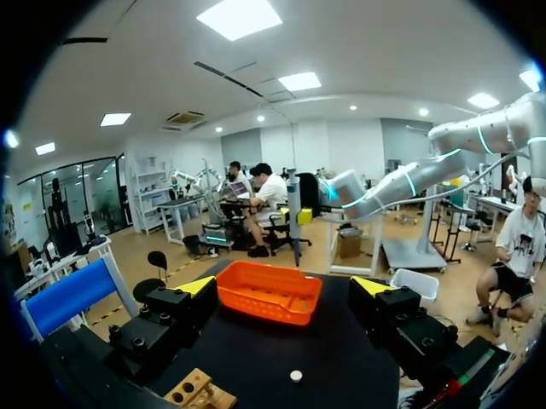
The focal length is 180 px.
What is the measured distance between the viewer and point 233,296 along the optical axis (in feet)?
1.429

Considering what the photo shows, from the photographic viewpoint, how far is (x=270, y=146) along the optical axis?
17.782 ft

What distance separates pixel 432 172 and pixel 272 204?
197.3 cm

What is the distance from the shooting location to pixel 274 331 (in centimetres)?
38.7

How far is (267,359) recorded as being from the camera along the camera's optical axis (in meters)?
0.301

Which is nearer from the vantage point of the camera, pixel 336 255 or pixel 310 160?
pixel 336 255

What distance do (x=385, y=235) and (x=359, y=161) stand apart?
2714 millimetres

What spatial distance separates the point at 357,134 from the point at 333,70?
2758 mm

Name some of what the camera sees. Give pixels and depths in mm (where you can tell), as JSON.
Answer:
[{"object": "stopper", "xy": [296, 376]}, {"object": "basket", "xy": [269, 295], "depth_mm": 535}]

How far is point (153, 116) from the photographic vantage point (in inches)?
103.68

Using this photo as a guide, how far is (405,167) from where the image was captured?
0.468 meters

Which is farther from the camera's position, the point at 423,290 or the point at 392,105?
the point at 392,105

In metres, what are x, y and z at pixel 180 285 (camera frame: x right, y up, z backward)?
(-1.154, -0.825, -1.724)

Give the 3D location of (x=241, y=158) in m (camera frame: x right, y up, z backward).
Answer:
(-1.349, 1.881, -5.898)

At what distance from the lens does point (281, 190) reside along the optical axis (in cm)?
220.1

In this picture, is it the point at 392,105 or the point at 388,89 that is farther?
the point at 392,105

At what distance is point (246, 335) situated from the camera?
1.220 ft

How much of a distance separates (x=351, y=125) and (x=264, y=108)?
253.0cm
